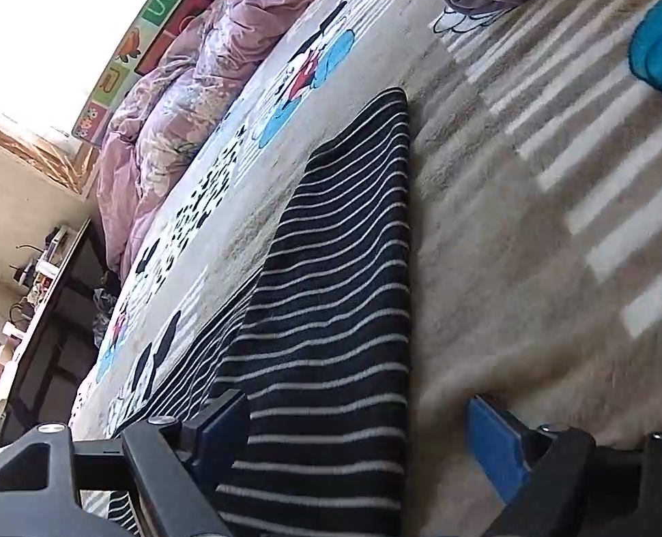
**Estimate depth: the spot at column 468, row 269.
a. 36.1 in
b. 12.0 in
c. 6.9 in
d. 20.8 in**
c

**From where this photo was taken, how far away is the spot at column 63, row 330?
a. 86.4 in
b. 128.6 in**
a

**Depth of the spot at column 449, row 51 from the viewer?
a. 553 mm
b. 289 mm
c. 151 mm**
b

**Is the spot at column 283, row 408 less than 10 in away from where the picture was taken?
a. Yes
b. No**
a

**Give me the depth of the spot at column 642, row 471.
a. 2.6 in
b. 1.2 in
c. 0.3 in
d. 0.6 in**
a

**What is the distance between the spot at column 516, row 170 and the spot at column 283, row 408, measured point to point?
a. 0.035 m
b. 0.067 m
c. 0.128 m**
c

